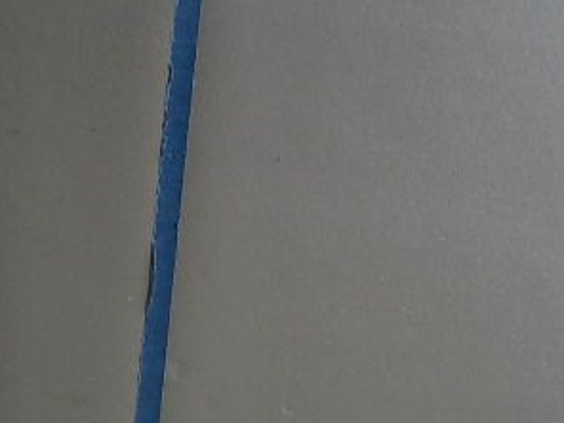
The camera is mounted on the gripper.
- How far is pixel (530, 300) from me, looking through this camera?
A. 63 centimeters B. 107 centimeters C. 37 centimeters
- C
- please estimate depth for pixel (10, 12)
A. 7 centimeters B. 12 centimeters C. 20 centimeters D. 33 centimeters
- D
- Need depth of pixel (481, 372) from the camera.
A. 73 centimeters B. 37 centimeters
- B
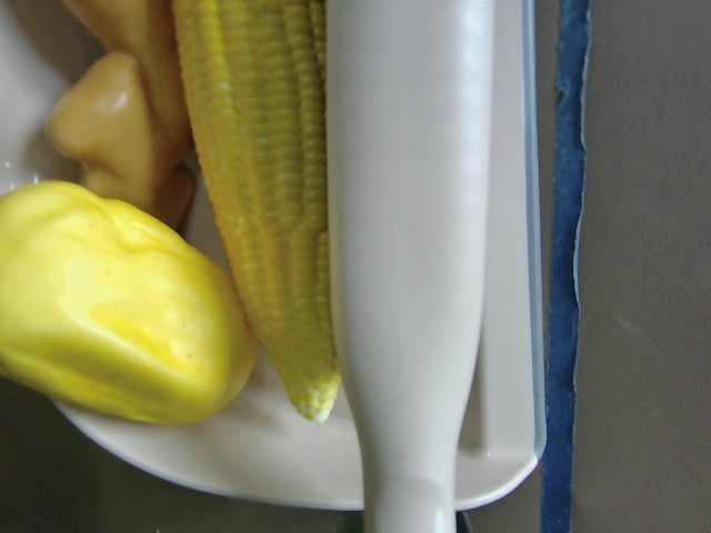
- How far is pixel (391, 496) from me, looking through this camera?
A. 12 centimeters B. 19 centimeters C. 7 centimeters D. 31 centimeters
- A
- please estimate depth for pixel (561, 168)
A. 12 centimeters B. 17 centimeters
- B
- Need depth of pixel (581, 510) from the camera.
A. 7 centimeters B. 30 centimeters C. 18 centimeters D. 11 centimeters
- C
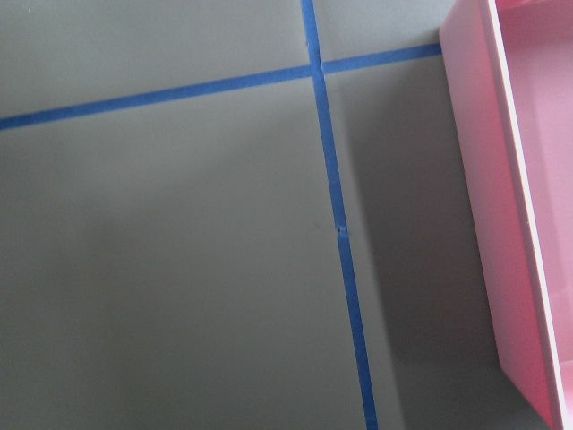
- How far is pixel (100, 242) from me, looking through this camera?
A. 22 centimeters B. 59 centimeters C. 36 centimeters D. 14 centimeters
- C
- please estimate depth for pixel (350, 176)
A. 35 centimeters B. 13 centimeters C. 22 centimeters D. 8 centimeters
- A
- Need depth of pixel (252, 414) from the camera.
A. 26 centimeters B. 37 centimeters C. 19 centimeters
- B
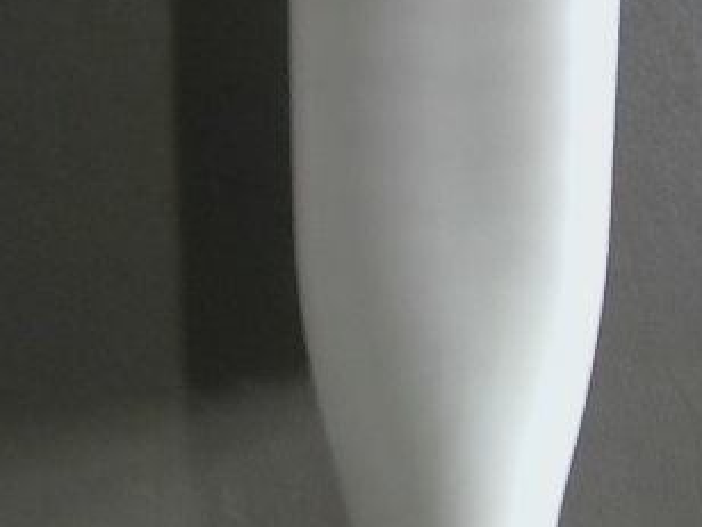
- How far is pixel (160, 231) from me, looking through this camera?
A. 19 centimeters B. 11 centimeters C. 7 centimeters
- A
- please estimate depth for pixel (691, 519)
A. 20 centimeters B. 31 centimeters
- A
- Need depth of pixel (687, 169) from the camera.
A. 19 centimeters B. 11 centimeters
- A
